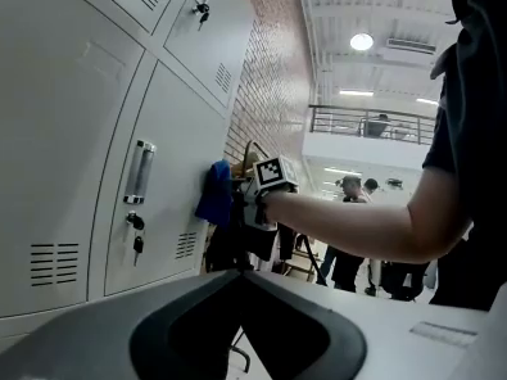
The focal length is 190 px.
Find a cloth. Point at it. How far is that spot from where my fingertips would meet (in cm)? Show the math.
Where the fingertips would meet: pixel (254, 268), depth ≈ 11.0 cm
Cloth: pixel (216, 193), depth ≈ 49.3 cm
Forward = object depth - fingertip depth = 49.3 - 11.0 = 38.3 cm
Right of the fingertips ≈ -7.1 cm
Down from the fingertips ≈ -1.8 cm
Straight-line distance = √(forward² + right² + down²) = √(38.3² + (-7.1)² + (-1.8)²) = 39.0 cm
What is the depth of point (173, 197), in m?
0.390
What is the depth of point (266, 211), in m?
0.420
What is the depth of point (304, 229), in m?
0.374
